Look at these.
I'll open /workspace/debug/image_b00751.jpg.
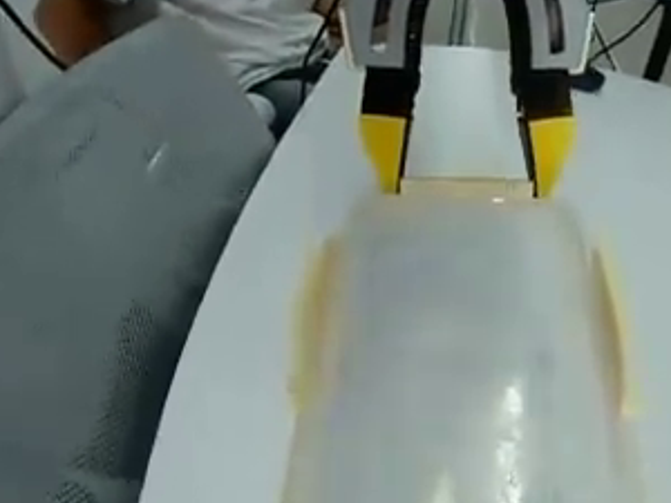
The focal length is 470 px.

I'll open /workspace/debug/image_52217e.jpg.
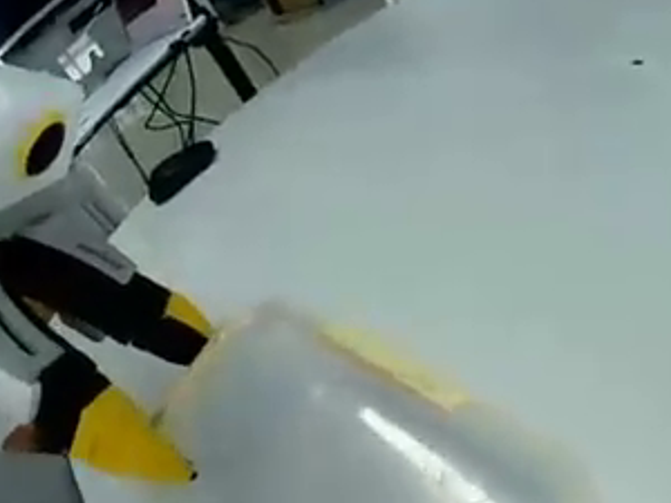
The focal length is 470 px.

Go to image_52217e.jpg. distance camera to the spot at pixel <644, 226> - 0.228 m.
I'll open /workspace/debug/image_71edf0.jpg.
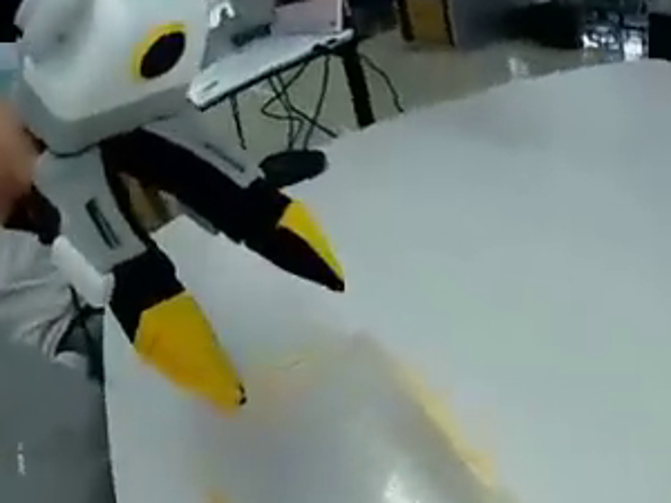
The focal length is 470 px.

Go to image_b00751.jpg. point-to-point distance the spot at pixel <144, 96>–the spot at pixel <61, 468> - 0.257 m.
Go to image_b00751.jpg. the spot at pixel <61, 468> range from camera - 0.209 m.
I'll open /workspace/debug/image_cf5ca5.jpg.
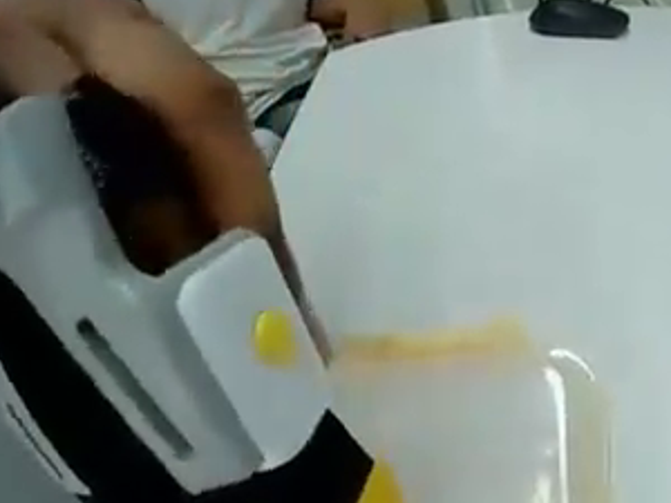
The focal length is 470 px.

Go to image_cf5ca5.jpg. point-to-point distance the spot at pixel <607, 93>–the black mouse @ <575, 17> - 0.130 m.
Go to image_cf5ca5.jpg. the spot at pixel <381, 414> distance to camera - 0.217 m.
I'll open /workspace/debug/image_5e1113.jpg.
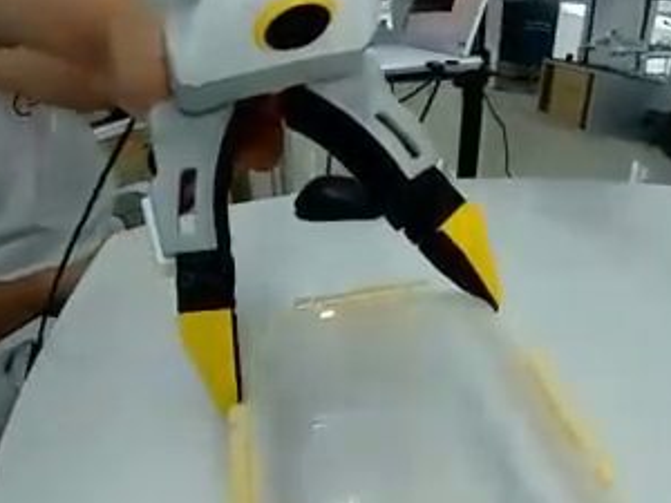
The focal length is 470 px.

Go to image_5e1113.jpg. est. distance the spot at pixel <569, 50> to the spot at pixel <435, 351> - 6.198 m.
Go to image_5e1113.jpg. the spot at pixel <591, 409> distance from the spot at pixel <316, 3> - 0.245 m.
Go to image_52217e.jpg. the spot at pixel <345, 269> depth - 0.316 m.
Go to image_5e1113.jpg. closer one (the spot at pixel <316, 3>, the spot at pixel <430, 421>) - The spot at pixel <316, 3>.
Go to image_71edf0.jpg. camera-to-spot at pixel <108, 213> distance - 0.176 m.
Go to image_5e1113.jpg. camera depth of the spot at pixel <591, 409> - 0.226 m.
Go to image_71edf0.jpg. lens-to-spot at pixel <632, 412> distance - 0.224 m.
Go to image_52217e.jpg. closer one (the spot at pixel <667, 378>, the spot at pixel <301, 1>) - The spot at pixel <667, 378>.
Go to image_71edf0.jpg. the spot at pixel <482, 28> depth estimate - 4.572 m.
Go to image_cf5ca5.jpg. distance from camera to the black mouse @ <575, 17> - 0.388 m.
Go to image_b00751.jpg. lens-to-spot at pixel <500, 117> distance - 0.448 m.
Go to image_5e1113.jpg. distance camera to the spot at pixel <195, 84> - 0.159 m.
